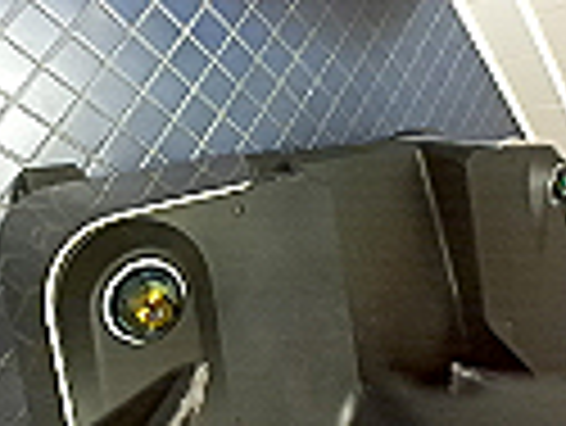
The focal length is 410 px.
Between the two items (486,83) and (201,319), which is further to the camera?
(486,83)

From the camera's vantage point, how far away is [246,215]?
29.7cm

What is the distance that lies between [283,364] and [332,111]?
0.477m

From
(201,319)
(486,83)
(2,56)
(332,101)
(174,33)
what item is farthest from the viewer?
(486,83)

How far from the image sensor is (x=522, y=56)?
2.880 ft

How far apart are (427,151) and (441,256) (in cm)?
11.8

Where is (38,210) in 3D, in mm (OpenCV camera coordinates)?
(-175, -2, 277)

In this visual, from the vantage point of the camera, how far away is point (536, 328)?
0.514m

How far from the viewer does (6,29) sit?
1.412ft

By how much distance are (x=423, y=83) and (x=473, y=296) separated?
1.607ft

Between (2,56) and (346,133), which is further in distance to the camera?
(346,133)

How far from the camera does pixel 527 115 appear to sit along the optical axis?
998mm

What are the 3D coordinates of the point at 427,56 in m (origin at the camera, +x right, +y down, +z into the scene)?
(0.275, -0.299, 0.812)

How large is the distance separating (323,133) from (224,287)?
44.4 cm

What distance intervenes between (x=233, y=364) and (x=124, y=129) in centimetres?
34.5

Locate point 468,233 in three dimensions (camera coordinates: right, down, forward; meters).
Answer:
(0.198, 0.022, 0.455)

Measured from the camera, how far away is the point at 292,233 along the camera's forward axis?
0.320 metres

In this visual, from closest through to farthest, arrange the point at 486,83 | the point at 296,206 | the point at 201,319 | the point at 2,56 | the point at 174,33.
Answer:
the point at 201,319 < the point at 296,206 < the point at 2,56 < the point at 174,33 < the point at 486,83

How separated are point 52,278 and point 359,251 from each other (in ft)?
0.966

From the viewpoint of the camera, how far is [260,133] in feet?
1.992

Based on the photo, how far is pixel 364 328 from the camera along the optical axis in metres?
0.408

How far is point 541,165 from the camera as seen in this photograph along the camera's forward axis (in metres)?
0.522

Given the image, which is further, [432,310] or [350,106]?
[350,106]
